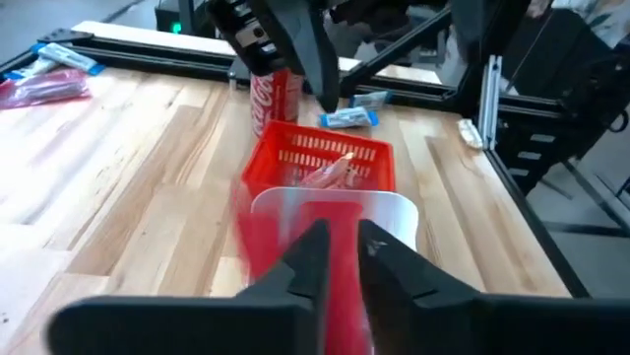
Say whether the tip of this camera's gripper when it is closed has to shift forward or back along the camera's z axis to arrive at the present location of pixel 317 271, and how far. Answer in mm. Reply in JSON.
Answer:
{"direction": "back", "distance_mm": 41}

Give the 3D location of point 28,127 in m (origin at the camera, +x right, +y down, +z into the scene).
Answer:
(-0.365, -0.067, 0.399)

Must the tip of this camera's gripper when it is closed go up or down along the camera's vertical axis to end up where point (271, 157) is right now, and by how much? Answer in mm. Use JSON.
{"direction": "up", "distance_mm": 47}

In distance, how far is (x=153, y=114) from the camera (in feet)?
1.497

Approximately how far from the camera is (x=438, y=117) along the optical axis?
0.563 metres

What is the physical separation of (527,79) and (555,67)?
0.312 m

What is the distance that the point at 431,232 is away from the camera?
0.365 m

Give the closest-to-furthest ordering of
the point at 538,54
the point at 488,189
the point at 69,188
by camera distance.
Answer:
the point at 69,188 → the point at 488,189 → the point at 538,54

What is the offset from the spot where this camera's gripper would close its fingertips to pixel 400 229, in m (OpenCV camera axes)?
(0.066, 0.025, 0.181)

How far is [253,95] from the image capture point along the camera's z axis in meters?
0.404

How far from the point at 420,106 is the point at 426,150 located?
0.130 metres

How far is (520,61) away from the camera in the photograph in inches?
108.55

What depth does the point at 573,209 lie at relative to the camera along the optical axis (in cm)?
175.1

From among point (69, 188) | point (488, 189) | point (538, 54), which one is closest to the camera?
point (69, 188)

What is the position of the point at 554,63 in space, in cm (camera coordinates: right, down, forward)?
(175.7, -86.2, 232.9)

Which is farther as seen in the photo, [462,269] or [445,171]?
[445,171]

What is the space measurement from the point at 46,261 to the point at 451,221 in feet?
1.356

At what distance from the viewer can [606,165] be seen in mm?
2062

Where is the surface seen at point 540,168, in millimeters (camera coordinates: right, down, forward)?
(455, -25, 641)

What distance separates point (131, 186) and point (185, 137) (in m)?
0.104

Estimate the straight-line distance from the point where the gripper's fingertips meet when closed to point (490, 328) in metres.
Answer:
0.071

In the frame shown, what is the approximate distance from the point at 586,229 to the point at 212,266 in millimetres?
2028

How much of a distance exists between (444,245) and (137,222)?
32.7 centimetres

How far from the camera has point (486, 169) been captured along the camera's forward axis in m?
0.470

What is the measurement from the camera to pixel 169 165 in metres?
0.387

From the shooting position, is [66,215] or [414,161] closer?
[66,215]

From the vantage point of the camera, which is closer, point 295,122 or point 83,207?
point 83,207
